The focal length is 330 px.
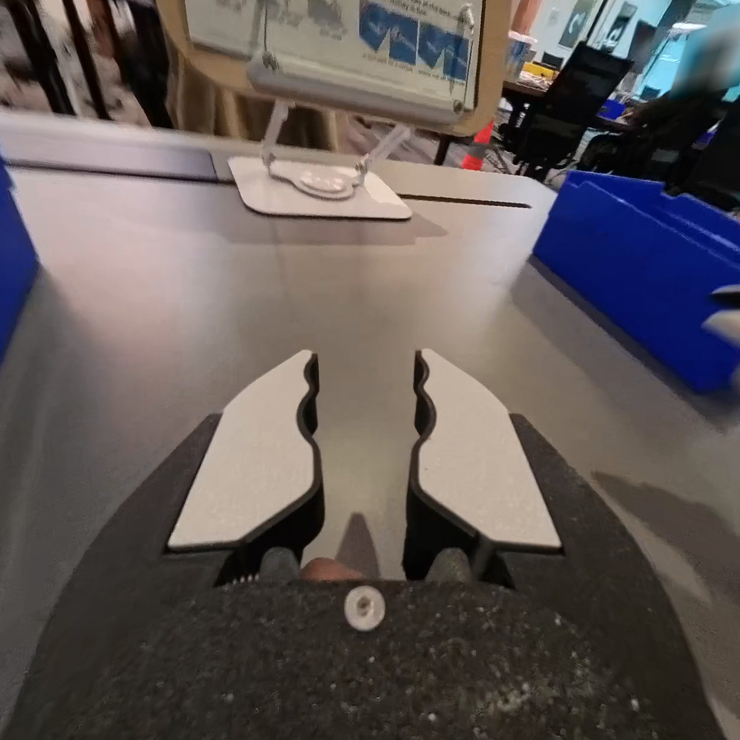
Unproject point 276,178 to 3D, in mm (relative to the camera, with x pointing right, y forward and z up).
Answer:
(-127, 452, 257)

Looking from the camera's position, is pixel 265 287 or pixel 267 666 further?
pixel 265 287

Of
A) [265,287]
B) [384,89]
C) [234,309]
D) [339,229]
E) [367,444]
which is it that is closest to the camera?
[367,444]

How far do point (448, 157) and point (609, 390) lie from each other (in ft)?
13.527

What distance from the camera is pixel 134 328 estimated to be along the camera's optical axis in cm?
23.0

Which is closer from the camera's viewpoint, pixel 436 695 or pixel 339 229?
pixel 436 695

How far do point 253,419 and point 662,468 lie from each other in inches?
12.00

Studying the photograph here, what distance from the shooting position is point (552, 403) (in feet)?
0.891

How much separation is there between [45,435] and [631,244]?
0.507 metres

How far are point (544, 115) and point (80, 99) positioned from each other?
10.449 feet

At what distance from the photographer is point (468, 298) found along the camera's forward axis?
35.6cm

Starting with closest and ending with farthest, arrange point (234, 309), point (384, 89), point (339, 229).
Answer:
point (234, 309) → point (384, 89) → point (339, 229)

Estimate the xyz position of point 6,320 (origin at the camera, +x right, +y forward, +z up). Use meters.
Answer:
(-0.219, 0.200, 0.029)

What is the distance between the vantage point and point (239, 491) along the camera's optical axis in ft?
0.230

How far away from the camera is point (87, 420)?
0.180m

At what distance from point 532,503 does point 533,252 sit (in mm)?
487

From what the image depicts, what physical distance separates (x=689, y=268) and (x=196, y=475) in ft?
1.408

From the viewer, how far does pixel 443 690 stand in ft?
0.133

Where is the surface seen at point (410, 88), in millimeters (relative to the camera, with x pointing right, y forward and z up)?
(40, 342, 284)

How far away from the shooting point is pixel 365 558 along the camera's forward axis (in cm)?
16.3

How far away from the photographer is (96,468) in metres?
0.164

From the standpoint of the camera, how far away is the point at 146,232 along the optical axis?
1.016ft

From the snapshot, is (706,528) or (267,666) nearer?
(267,666)
